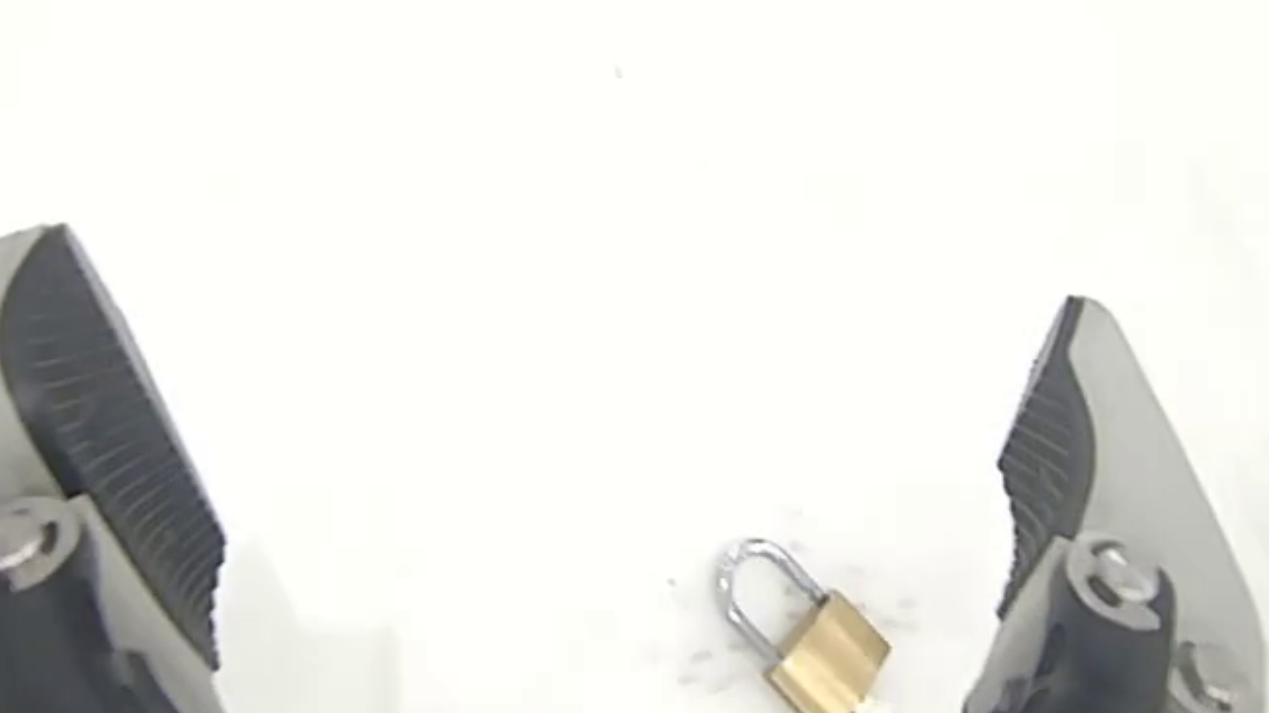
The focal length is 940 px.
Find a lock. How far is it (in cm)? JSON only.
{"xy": [824, 671], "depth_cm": 35.6}
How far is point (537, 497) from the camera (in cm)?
35.5
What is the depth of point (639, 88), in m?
0.426
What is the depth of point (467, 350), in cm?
36.4
